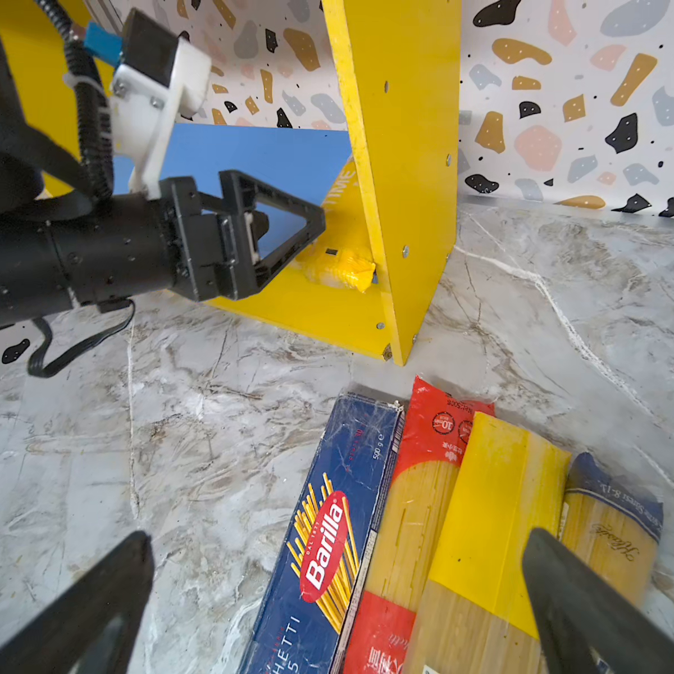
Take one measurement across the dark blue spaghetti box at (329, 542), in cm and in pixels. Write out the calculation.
Actual size ≈ 7.6 cm
Edge pixels: (288, 528), (370, 556)
Apparent size = √((370 - 288)² + (556 - 528)²) = 87 px
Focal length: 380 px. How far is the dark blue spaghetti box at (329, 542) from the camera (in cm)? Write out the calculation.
Depth = focal length · actual size / apparent size = 380 · 7.6 / 87 = 33.2 cm
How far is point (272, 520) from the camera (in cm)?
37.6
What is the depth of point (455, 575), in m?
0.277
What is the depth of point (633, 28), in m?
0.380
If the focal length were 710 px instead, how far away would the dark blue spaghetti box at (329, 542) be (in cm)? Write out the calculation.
Depth = focal length · actual size / apparent size = 710 · 7.6 / 87 = 62.0 cm
